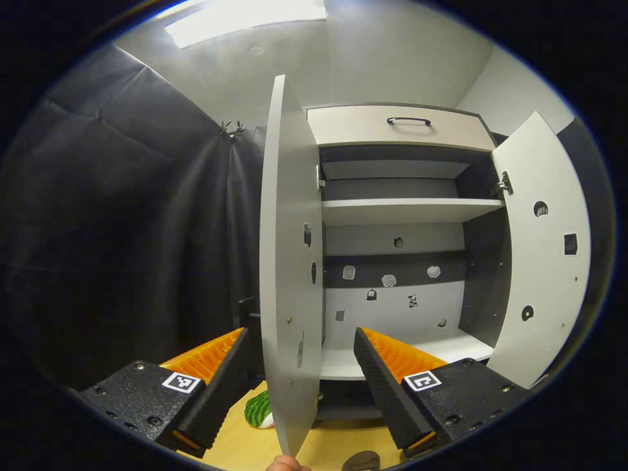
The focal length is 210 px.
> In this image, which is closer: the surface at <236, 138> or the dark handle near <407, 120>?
The dark handle near <407, 120>.
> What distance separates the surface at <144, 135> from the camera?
37.2 centimeters.
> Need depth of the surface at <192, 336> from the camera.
57.4 centimeters.
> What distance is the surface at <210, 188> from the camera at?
78.3 centimeters.
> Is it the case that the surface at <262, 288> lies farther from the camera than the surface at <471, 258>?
No.
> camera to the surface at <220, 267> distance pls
84.5 centimeters.
